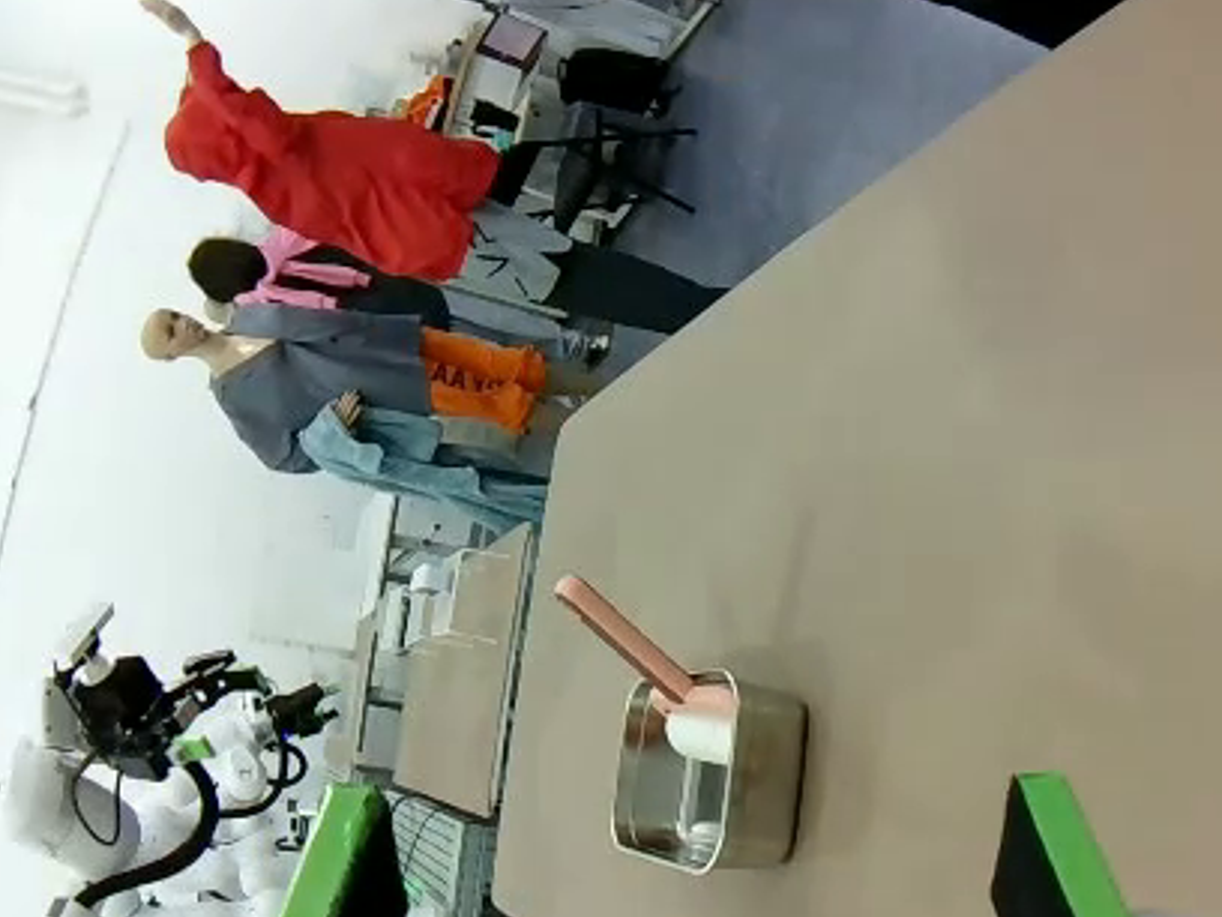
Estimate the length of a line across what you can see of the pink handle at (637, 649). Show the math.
Real size ≈ 10.6 cm
Endpoints: (561, 579), (684, 693)
Apparent size = √((684 - 561)² + (693 - 579)²) = 168 px
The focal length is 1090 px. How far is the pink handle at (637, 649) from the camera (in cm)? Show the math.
Distance from the camera = focal length · real size / apparent size = 1090 · 10.6 / 168 = 68.8 cm
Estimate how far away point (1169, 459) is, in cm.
44.2
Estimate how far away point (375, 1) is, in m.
3.973
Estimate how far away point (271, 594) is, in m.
4.604
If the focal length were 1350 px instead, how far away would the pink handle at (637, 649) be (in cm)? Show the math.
Distance from the camera = focal length · real size / apparent size = 1350 · 10.6 / 168 = 85.2 cm
